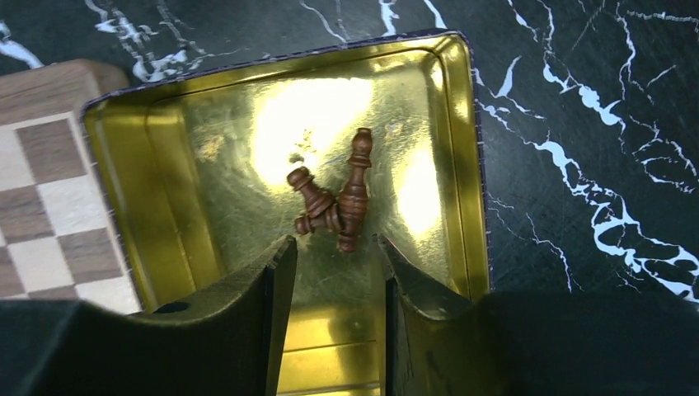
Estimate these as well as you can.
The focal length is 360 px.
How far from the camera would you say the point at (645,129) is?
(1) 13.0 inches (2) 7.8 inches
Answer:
(2)
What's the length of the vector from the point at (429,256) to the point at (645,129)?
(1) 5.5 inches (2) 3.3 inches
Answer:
(1)
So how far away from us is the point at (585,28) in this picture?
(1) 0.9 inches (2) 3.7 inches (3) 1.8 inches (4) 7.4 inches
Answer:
(4)
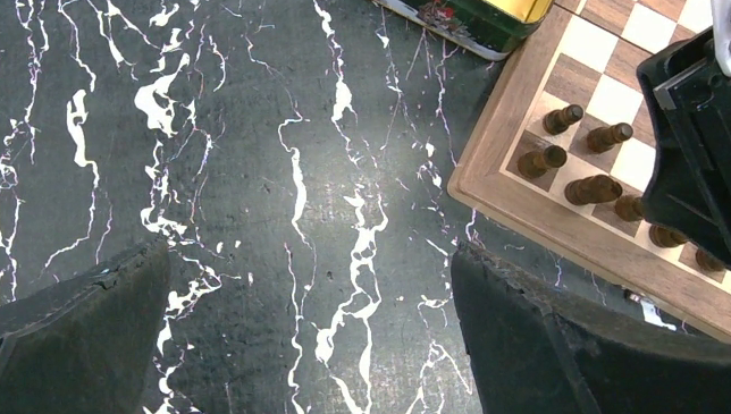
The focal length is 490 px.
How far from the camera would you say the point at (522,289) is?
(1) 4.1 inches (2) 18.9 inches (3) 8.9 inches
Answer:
(1)
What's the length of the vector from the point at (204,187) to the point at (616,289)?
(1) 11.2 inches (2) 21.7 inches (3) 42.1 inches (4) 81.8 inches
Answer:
(1)
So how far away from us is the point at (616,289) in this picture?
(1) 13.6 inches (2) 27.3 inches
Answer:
(1)
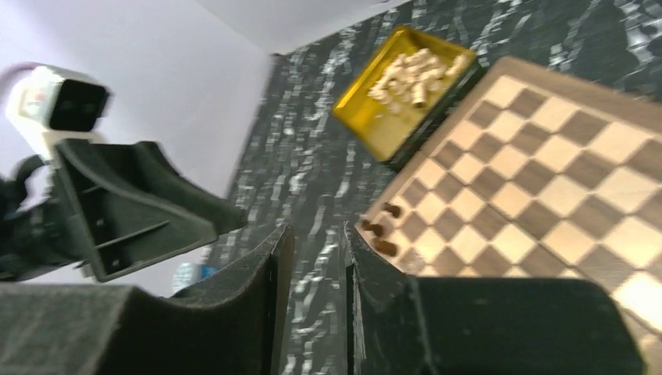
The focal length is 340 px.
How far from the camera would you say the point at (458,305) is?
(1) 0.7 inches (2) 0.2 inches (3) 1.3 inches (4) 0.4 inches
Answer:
(3)
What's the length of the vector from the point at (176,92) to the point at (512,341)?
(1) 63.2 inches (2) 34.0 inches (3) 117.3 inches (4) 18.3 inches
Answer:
(2)
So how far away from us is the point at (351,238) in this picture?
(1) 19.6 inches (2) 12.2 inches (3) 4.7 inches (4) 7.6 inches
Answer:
(3)
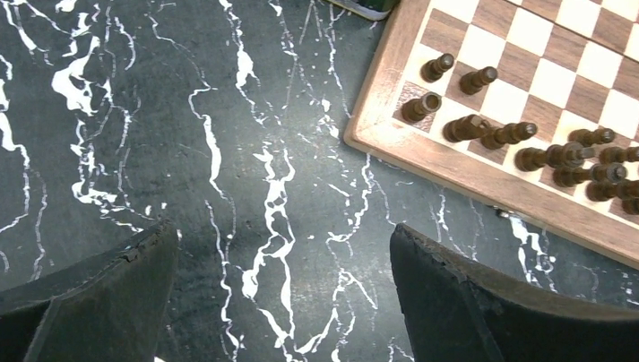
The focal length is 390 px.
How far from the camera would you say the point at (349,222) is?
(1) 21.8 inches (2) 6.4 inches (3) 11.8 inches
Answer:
(3)
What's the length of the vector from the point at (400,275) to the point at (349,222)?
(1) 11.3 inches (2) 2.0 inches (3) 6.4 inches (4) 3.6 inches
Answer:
(3)
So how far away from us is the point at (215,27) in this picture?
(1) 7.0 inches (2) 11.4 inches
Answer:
(2)
